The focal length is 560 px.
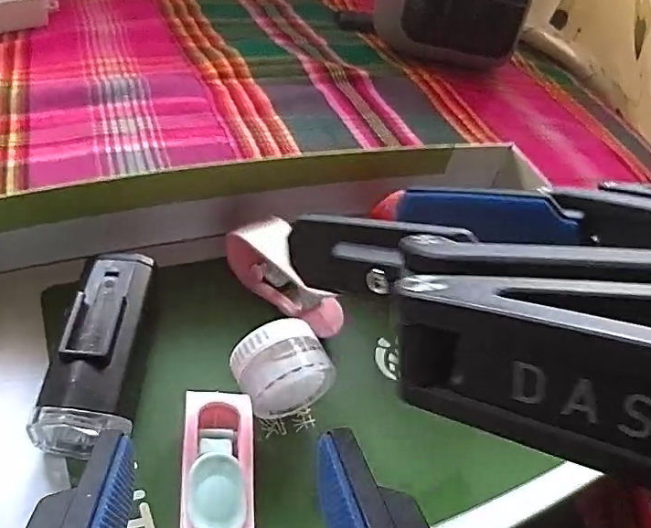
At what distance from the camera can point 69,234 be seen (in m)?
0.183

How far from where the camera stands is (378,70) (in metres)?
0.365

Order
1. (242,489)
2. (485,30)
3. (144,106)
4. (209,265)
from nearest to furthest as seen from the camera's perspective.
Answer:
(242,489) → (209,265) → (144,106) → (485,30)

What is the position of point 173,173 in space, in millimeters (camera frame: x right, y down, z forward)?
(-52, -32, 187)

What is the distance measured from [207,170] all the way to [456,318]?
139mm

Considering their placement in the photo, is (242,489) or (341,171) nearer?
(242,489)

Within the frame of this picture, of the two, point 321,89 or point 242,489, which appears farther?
point 321,89

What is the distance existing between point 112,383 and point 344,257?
7.1 centimetres

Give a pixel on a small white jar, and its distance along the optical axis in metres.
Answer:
(282, 355), 0.156 metres

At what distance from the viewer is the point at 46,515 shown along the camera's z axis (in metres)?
0.079

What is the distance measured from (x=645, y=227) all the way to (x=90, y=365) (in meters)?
0.150

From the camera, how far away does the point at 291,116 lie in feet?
0.975

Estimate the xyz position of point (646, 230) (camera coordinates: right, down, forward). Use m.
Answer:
(0.081, -0.009, 0.125)

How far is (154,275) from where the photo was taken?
17.5 centimetres

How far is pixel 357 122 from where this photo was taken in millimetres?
309

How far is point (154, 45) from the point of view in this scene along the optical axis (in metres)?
0.332

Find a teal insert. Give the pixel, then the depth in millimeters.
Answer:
(218, 479), 128 millimeters

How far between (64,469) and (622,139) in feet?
1.467

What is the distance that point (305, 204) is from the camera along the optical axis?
22.4 cm

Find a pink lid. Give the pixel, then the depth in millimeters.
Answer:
[268, 255], 185 millimeters
